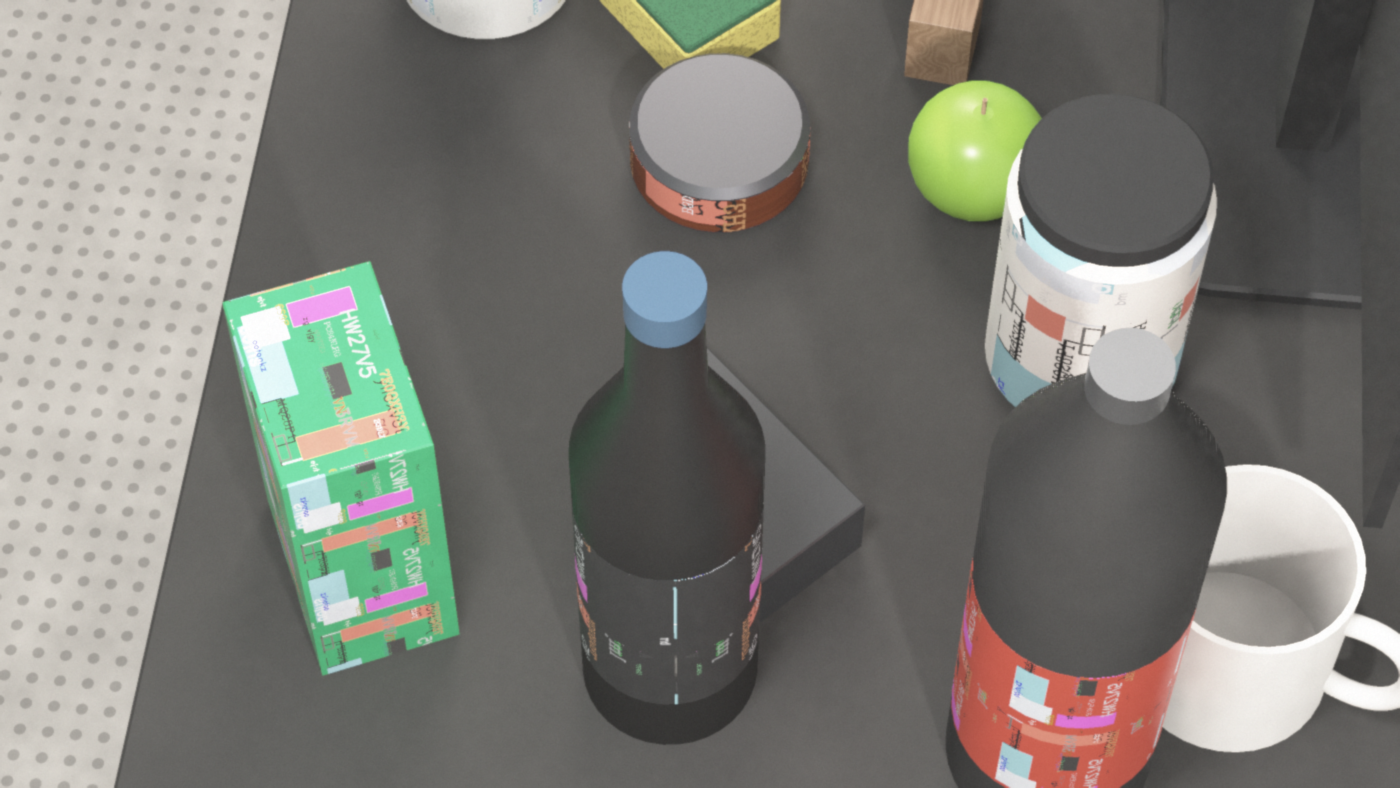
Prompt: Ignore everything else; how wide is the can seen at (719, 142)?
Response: 0.08 m

